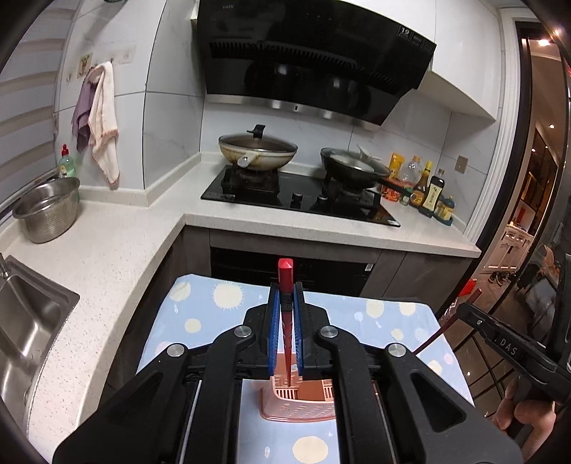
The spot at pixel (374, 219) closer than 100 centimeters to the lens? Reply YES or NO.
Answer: YES
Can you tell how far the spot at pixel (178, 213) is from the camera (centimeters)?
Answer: In this image, the depth of the spot at pixel (178, 213) is roughly 59.1 centimeters.
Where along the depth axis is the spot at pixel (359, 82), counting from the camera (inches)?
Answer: In camera coordinates, the spot at pixel (359, 82) has a depth of 30.2 inches.
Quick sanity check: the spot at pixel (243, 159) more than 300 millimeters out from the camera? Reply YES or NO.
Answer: YES
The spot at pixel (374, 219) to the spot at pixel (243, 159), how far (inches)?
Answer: The distance from the spot at pixel (374, 219) to the spot at pixel (243, 159) is 20.8 inches.
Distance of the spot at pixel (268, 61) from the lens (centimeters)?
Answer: From where the picture was taken, the spot at pixel (268, 61) is about 71.5 centimeters away.
